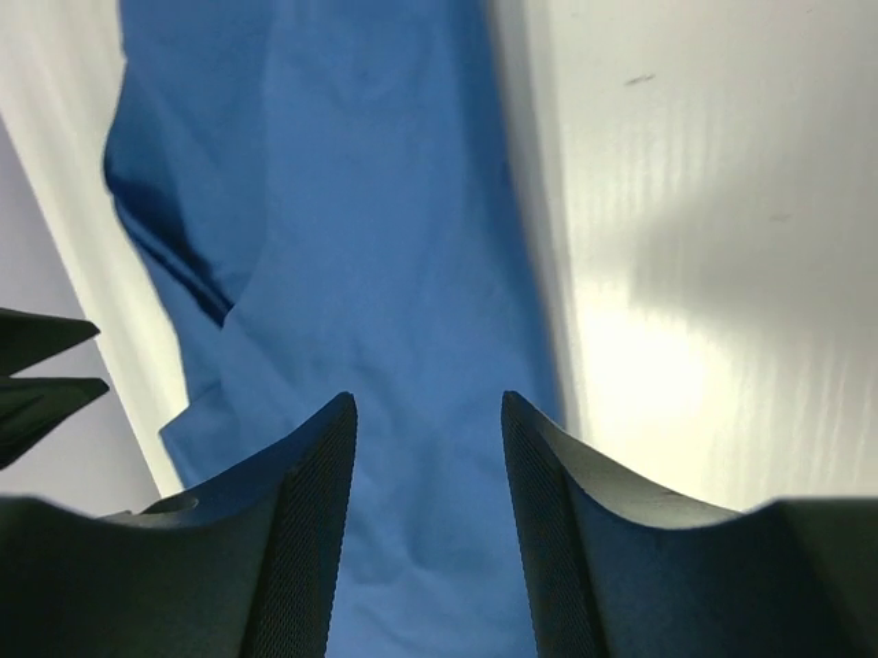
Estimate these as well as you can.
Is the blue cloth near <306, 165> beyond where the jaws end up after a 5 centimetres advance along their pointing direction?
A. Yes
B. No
A.
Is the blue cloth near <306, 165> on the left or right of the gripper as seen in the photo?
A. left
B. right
A.
